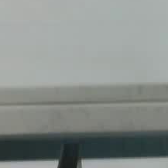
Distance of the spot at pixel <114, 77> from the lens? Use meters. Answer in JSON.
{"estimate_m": 0.279}

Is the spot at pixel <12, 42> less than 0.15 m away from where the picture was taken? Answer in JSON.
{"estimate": false}

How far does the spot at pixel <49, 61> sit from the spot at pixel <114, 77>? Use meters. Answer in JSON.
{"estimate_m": 0.043}

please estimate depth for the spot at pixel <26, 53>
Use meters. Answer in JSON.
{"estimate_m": 0.296}

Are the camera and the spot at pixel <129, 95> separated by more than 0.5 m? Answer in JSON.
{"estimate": false}

